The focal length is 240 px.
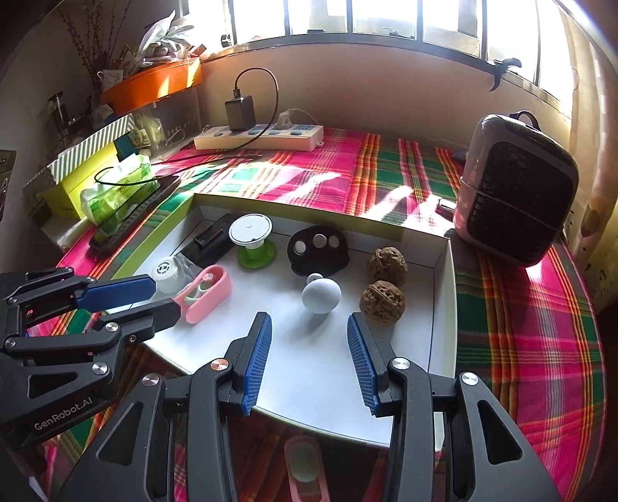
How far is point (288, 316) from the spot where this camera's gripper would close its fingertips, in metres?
0.035

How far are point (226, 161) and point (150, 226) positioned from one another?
6.67 inches

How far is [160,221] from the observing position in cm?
24.7

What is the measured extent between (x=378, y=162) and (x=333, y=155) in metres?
0.070

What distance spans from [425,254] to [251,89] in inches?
20.95

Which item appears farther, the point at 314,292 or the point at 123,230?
the point at 123,230

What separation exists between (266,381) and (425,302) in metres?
0.124

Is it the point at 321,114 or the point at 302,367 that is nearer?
the point at 302,367

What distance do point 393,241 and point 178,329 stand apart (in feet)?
0.585

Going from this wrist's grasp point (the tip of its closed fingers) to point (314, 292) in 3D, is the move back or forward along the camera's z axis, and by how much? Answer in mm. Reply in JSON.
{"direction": "forward", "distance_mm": 20}

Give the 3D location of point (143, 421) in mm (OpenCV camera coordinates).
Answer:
(-48, 47, 44)

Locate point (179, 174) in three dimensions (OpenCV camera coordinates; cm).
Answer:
(-21.2, -13.9, 33.4)

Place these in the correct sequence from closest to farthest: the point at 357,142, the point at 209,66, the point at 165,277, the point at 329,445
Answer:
the point at 329,445
the point at 165,277
the point at 357,142
the point at 209,66

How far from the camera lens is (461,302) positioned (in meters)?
0.159

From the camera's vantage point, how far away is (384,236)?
17.7cm

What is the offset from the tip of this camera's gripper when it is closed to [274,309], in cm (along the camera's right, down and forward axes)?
(-2.5, -0.1, 3.6)

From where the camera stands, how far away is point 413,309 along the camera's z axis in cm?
15.8

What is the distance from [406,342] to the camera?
0.464 feet

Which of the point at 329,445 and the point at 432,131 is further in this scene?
the point at 432,131

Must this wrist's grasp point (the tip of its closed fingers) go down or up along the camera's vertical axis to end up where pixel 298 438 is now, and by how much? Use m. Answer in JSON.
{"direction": "down", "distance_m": 0.051}

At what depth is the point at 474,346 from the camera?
0.436 ft

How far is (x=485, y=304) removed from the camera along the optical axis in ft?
0.507

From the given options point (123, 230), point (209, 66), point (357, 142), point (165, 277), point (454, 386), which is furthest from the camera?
point (209, 66)

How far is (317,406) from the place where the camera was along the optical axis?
0.119 meters

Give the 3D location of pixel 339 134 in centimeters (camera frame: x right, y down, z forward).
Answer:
(6.2, -24.1, 41.2)

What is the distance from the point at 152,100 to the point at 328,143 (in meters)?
0.385

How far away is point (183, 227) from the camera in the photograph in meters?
0.213
